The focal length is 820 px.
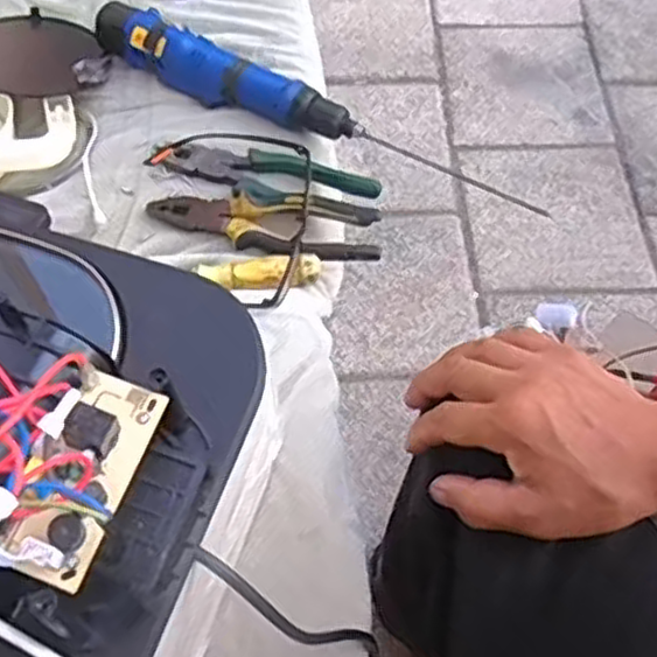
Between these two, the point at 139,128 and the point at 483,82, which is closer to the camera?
the point at 139,128

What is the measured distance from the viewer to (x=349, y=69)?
125.8cm

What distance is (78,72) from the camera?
29.40 inches

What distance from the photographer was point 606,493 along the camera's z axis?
1.505ft

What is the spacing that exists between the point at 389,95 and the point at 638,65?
1.294 ft

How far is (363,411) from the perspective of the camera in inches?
40.35

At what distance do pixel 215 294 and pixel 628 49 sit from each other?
3.547ft

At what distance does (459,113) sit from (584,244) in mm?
274

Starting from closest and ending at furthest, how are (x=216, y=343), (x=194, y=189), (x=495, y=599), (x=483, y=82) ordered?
1. (x=216, y=343)
2. (x=495, y=599)
3. (x=194, y=189)
4. (x=483, y=82)

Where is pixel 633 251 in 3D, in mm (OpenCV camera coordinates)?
(412, -106, 1138)

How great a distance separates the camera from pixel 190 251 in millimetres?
668

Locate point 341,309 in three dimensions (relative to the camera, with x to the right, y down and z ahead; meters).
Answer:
(0.016, -0.025, 1.073)

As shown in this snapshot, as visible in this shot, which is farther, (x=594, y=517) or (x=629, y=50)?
(x=629, y=50)

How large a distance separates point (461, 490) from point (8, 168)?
464 mm

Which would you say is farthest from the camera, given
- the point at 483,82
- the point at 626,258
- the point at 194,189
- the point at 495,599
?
the point at 483,82

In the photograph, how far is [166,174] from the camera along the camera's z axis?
706 mm

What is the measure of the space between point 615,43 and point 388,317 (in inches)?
24.18

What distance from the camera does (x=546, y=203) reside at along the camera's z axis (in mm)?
1168

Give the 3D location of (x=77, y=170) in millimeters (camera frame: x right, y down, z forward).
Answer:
(-224, -141, 708)

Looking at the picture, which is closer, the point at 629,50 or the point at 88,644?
the point at 88,644

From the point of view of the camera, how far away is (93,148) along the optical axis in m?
0.73

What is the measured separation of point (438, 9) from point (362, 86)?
20.0 cm

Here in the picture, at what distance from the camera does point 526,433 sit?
47.1 centimetres
